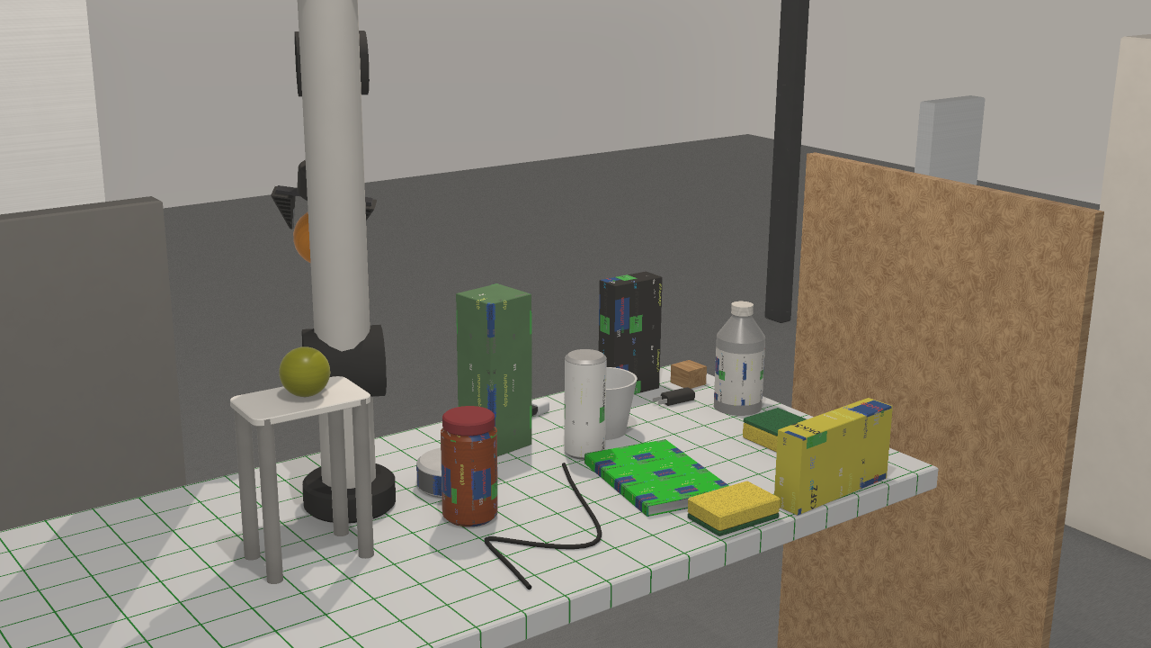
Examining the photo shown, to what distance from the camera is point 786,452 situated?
62.40 inches

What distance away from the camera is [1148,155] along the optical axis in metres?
2.71

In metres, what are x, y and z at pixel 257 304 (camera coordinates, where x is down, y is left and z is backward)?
(-0.065, 1.074, -4.602)

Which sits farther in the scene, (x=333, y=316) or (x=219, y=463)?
(x=219, y=463)

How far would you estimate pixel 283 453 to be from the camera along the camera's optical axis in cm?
338.2

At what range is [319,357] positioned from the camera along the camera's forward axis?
4.634ft

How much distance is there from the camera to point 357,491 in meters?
1.46

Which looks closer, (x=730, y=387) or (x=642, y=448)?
(x=642, y=448)

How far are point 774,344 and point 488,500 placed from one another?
9.152 feet

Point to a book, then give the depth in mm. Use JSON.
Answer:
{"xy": [653, 475], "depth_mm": 1664}

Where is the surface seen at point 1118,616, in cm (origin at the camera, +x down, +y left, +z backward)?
(56.8, -105.4, -264.4)

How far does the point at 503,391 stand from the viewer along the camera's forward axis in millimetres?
1731

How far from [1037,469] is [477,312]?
0.84 meters

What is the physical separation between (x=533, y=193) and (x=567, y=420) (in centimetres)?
469.3

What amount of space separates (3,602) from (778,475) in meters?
0.85

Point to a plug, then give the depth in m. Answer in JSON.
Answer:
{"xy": [675, 397], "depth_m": 1.929}

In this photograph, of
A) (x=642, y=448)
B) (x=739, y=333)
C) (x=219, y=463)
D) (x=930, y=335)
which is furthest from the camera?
(x=219, y=463)

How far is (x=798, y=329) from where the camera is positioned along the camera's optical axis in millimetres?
2269

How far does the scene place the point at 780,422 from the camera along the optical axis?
1796 mm
